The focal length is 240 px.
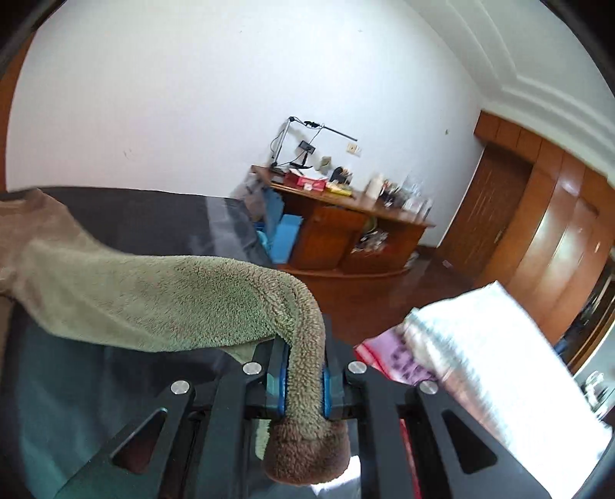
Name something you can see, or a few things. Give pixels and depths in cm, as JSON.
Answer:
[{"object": "wooden desk", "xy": [346, 214], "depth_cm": 154.7}]

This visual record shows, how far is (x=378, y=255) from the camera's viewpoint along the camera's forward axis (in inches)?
79.45

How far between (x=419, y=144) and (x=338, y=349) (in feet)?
8.744

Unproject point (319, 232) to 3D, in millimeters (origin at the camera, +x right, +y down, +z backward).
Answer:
(102, -206, -1535)

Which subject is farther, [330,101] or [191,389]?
[330,101]

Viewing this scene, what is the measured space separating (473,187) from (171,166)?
3.959 meters

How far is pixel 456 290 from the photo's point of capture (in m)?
2.607

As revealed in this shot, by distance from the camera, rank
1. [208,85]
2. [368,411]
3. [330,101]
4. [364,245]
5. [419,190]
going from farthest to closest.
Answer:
[419,190]
[364,245]
[330,101]
[208,85]
[368,411]

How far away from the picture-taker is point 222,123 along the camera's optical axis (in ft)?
4.089

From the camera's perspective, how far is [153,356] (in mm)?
196

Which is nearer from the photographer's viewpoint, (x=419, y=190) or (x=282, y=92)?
(x=282, y=92)

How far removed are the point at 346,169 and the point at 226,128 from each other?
41.10 inches

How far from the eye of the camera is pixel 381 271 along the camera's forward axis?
7.136 ft

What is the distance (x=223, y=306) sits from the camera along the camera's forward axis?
10.9 cm

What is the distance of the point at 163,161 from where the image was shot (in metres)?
1.210

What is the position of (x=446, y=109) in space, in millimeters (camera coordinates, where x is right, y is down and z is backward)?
(1655, -1786, -1946)

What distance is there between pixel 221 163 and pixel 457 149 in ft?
9.520

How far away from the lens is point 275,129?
142.8 centimetres
